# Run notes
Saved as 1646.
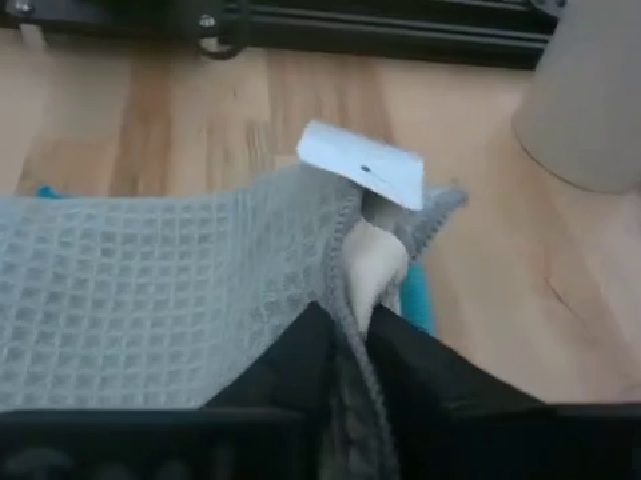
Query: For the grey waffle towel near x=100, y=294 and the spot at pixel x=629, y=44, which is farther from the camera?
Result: spot at pixel x=629, y=44
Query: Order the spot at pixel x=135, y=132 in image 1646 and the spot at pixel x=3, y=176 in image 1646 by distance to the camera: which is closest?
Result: spot at pixel x=3, y=176 in image 1646
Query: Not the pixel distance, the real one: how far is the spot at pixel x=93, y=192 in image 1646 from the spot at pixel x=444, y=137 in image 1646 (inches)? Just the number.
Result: 8.5
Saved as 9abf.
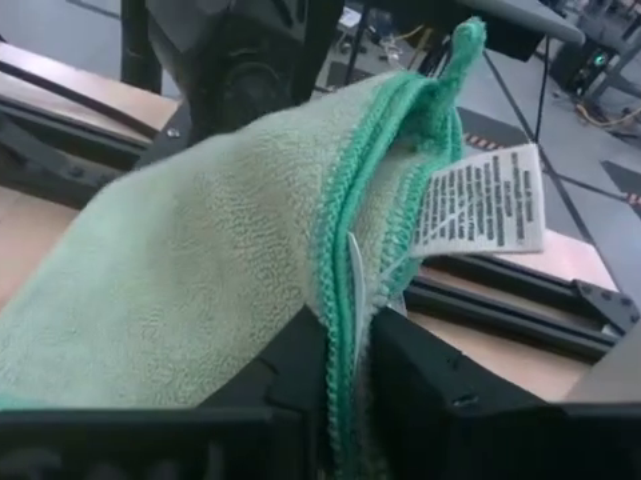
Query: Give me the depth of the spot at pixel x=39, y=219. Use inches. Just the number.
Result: 11.1
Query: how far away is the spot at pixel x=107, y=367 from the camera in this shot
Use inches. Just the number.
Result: 5.1
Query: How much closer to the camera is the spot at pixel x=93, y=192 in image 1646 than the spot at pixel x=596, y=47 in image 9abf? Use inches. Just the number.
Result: 146.5
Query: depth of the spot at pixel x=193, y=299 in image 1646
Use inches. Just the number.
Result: 6.8
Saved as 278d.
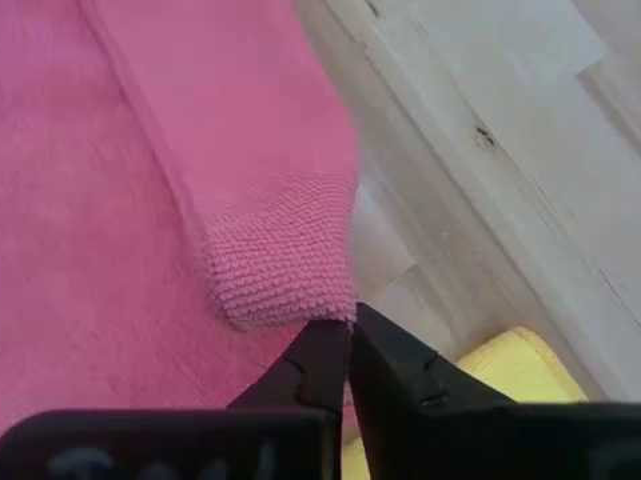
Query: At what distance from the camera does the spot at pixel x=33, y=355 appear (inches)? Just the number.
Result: 5.9
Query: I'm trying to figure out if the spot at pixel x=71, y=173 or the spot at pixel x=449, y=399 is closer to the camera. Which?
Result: spot at pixel x=449, y=399
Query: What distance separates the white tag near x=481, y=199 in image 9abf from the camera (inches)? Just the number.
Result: 4.0
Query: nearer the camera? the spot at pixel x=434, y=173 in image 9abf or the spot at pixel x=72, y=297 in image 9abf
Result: spot at pixel x=434, y=173 in image 9abf
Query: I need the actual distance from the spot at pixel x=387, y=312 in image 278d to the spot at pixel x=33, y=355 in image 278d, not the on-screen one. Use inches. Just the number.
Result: 5.3
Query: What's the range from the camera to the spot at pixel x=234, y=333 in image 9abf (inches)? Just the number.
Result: 4.4
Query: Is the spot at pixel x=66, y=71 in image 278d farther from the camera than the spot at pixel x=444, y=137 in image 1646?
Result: No.
